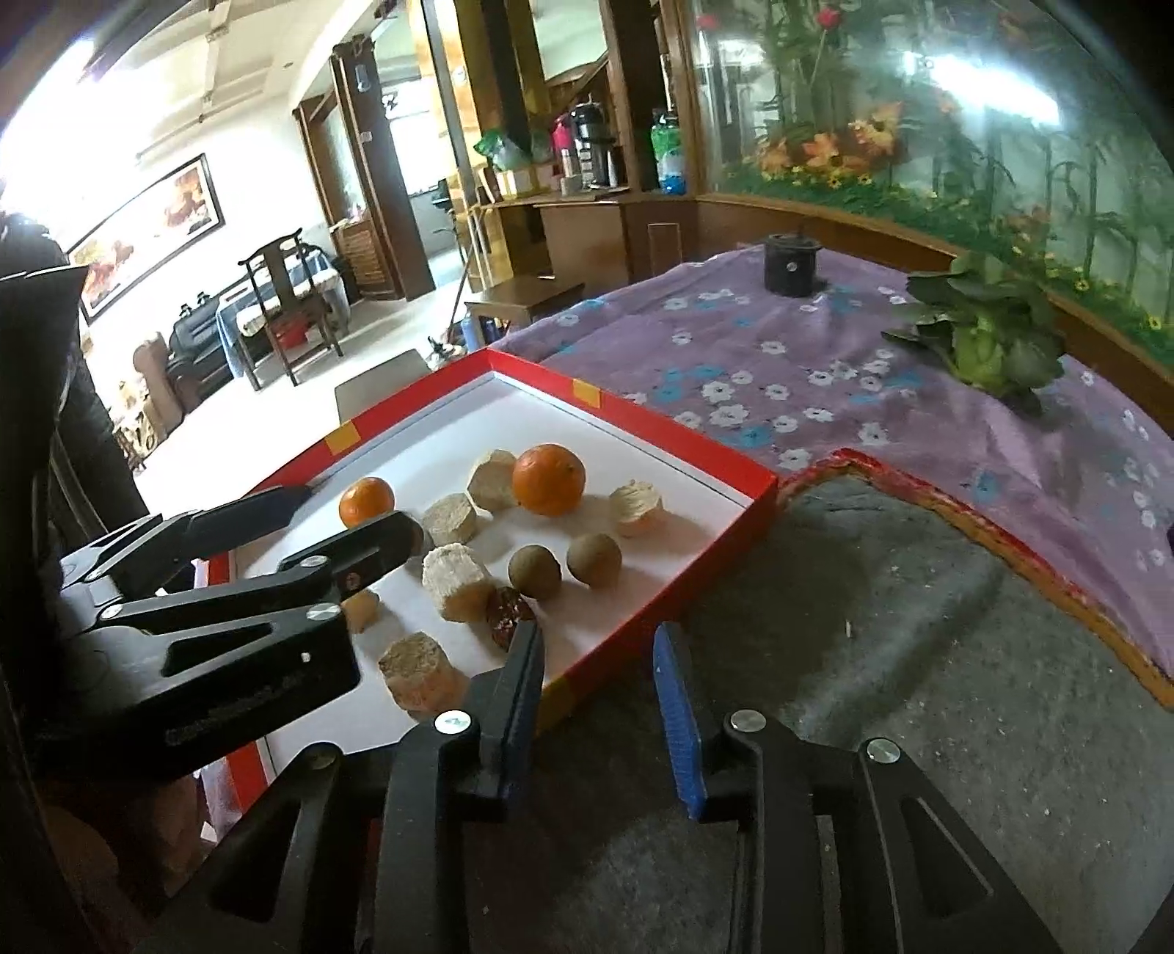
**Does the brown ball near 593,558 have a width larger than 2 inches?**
no

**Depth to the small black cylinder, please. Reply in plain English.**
15 inches, roughly.

